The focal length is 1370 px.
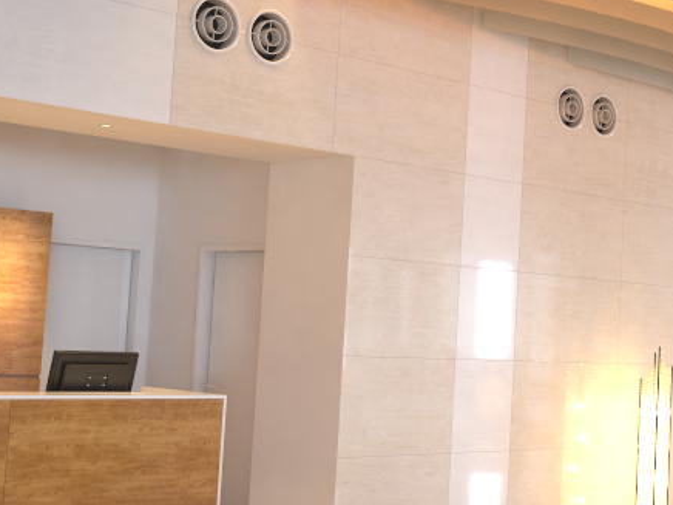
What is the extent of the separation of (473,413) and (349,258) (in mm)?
1573

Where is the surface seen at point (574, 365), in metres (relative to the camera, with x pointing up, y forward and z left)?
(-0.87, 10.38, -1.82)

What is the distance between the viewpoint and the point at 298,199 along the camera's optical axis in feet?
30.9

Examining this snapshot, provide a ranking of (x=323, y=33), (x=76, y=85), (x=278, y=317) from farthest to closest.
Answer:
(x=278, y=317), (x=323, y=33), (x=76, y=85)

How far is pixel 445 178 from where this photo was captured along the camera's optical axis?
951 cm

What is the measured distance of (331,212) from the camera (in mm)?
9129

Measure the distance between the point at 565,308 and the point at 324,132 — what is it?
2.63 meters

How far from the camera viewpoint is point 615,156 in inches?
422

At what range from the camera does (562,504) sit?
404 inches

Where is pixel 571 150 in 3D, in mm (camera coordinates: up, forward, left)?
(781, 10371, -1799)

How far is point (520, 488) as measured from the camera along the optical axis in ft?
32.7

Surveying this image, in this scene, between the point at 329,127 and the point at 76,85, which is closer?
the point at 76,85

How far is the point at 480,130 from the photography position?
9735 mm

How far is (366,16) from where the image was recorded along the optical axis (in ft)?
29.7

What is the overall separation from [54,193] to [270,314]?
82.9 inches

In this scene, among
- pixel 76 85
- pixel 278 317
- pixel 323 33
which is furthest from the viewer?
pixel 278 317

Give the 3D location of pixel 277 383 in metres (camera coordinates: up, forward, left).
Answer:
(-0.88, 9.42, 0.39)

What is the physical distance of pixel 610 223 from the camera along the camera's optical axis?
1066 centimetres

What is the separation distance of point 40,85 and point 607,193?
4.80 meters

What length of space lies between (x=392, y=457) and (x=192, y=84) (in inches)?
111

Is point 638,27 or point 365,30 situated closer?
point 365,30

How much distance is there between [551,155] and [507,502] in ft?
8.52

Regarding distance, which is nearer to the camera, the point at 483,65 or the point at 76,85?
the point at 76,85
